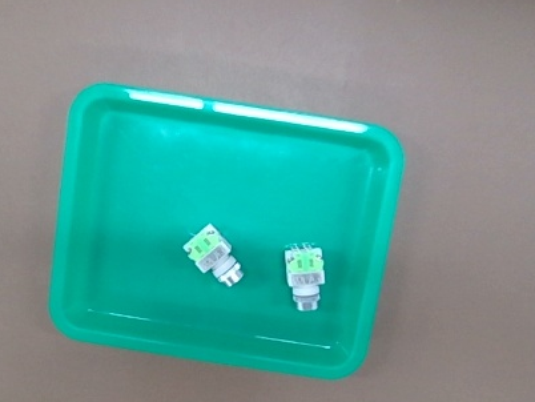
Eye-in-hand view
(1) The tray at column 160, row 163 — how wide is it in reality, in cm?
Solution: 33.1 cm.
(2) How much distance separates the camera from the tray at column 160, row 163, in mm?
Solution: 538 mm.
